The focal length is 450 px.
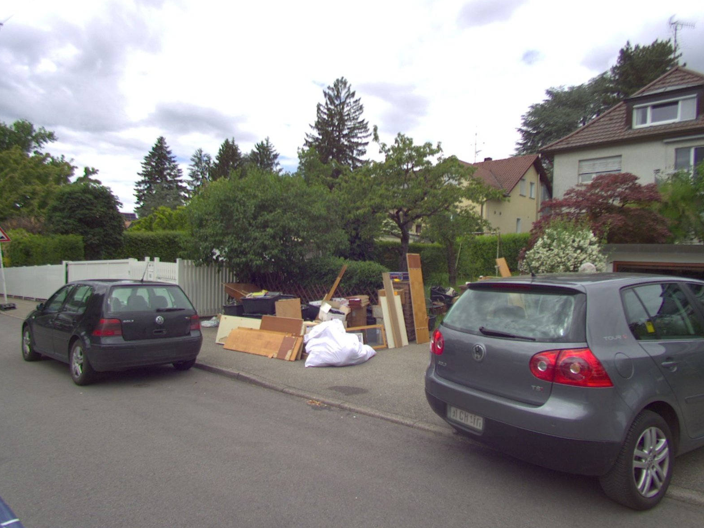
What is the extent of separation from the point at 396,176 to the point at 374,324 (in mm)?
7690

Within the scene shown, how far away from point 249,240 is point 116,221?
21981mm

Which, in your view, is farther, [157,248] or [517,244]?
[157,248]

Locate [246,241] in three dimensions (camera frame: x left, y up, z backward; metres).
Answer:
(2.58, 0.52, -10.80)

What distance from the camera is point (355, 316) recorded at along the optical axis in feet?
26.7

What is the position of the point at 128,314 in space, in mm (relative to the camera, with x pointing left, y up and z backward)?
(2990, -657, -5807)

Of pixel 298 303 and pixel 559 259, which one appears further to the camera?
pixel 559 259

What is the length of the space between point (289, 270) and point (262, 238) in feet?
3.85

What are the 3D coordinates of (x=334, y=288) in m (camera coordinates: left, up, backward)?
(0.40, -0.54, -9.86)

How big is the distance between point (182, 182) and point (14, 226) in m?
51.3

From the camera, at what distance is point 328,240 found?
10799 millimetres

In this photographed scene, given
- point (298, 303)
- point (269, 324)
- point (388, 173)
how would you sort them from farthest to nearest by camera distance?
point (388, 173) → point (298, 303) → point (269, 324)

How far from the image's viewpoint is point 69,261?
1789 cm

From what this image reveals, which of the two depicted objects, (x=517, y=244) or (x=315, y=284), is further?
(x=517, y=244)

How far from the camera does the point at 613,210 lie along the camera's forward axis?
1391cm

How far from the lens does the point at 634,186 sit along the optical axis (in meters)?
13.1

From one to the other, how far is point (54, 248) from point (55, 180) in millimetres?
20564

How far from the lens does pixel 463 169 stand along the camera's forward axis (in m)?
14.1

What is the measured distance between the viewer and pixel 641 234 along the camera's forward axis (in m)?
13.5

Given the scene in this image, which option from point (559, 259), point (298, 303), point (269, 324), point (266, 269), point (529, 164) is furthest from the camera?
point (529, 164)

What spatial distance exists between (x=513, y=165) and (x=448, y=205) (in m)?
29.4

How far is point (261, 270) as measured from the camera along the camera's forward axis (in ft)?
33.2

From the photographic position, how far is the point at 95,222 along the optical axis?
26.9 metres
